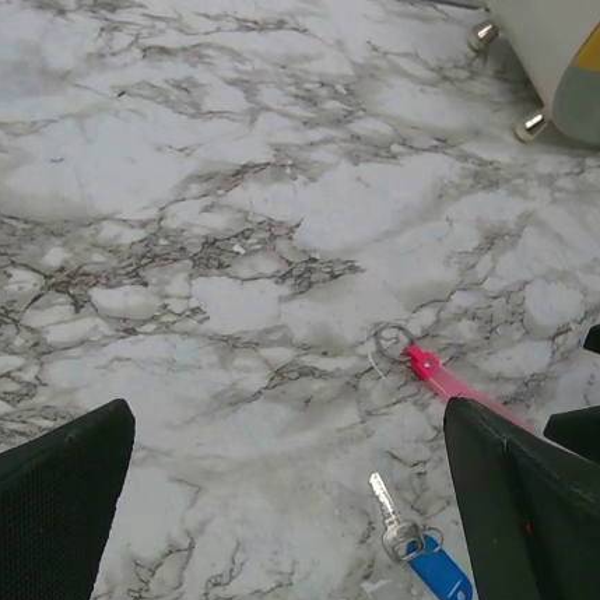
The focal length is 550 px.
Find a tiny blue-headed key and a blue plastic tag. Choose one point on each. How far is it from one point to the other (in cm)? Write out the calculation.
Tiny blue-headed key: pixel (414, 546), depth ≈ 31.9 cm
Blue plastic tag: pixel (437, 567), depth ≈ 31.6 cm
Gap across the image ≈ 1.7 cm
Depth gap = 31.9 - 31.6 = 0.3 cm
Straight-line distance = sqrt(gap across the image^2 + depth gap^2) = sqrt(1.7^2 + 0.3^2) = 1.7 cm
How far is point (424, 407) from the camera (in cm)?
36.4
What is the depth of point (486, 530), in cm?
11.7
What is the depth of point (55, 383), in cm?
29.0
